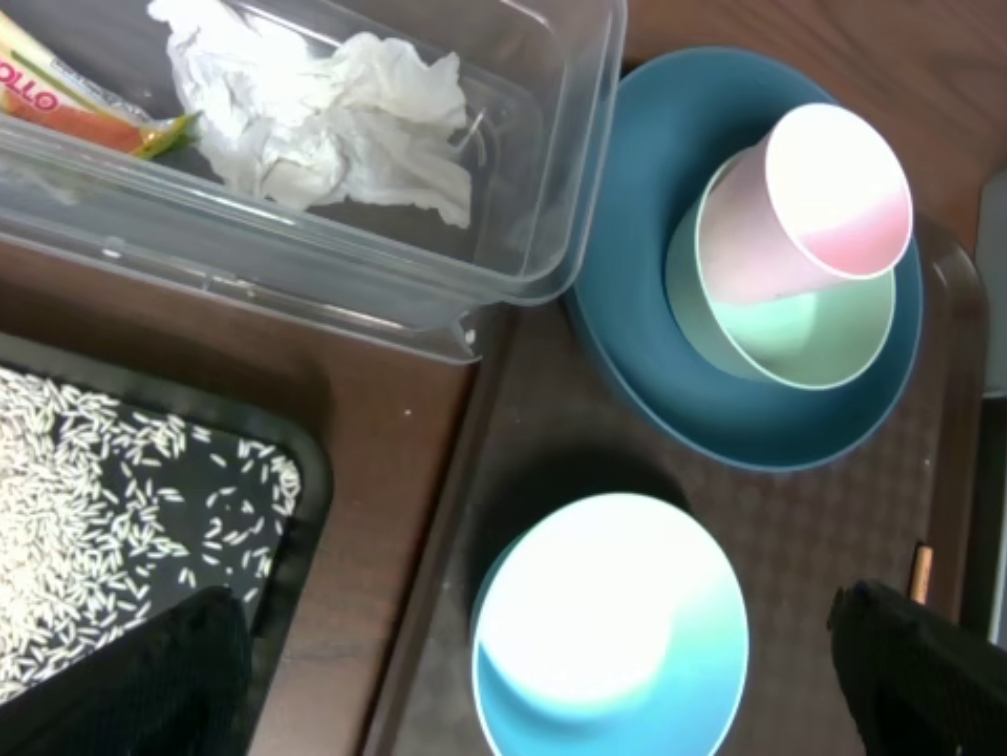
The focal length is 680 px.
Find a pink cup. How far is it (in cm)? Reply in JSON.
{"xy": [808, 213], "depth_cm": 30.7}
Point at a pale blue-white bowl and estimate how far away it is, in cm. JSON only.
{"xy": [611, 628], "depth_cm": 30.9}
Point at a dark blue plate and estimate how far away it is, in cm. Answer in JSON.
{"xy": [701, 103], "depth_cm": 34.2}
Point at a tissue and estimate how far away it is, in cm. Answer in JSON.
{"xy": [324, 129], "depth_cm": 26.6}
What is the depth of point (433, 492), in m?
0.294
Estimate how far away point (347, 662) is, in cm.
27.2
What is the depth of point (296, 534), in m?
0.270
